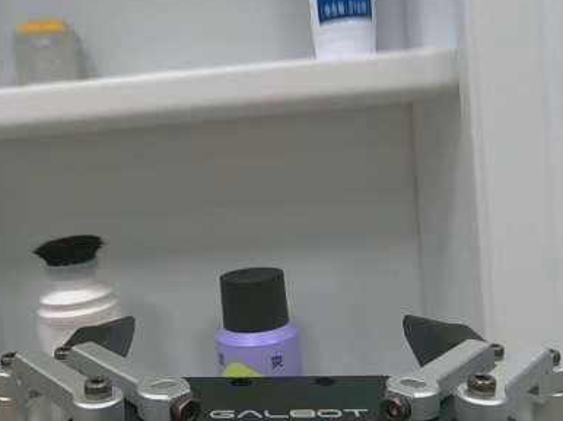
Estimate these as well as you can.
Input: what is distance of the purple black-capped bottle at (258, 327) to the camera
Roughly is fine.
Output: 11 inches
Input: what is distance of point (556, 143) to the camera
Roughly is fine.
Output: 9 inches
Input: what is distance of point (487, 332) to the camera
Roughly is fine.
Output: 10 inches
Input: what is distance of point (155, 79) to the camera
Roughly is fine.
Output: 10 inches
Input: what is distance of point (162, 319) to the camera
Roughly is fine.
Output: 14 inches
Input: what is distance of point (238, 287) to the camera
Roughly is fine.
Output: 11 inches
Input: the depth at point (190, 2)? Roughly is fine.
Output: 13 inches
